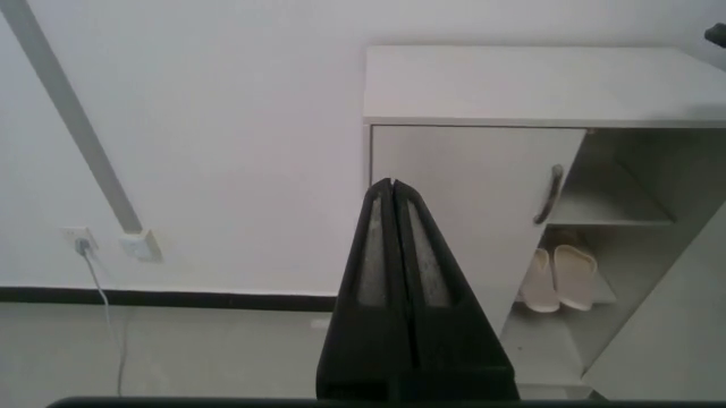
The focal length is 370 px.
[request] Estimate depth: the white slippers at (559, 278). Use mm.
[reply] 802 millimetres
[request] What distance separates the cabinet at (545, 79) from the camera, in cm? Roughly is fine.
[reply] 53 centimetres
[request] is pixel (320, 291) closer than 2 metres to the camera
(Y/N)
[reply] Y
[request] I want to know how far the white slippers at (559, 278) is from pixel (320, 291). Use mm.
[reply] 643 millimetres
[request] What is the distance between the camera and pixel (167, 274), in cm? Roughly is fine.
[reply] 109 centimetres
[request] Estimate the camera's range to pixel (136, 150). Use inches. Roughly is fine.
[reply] 32 inches
